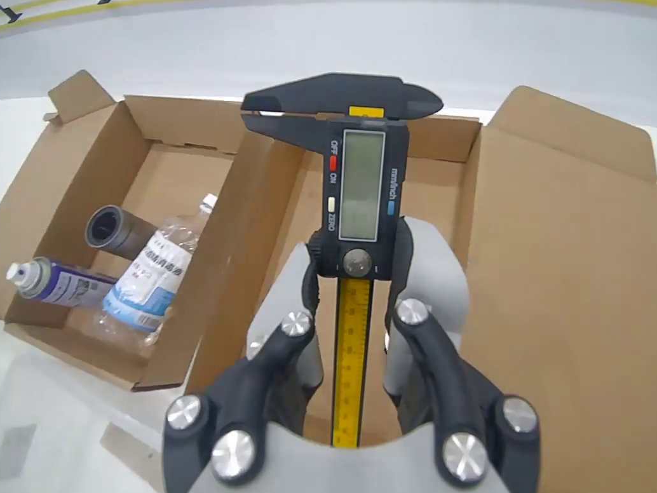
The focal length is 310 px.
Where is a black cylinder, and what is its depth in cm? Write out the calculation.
Position in the image: (115, 229)
Endpoints: (108, 251), (129, 212)
Apparent size = √((129 − 108)² + (251 − 212)²) = 44 px
True size ≈ 4.8 cm
Distance = focal length × true size / apparent size = 310 × 4.8 / 44 = 33.8 cm
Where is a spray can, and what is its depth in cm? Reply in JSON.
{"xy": [47, 281], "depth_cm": 28.4}
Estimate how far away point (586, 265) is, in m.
0.263
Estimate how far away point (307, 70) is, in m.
1.635
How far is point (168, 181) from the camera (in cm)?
41.7
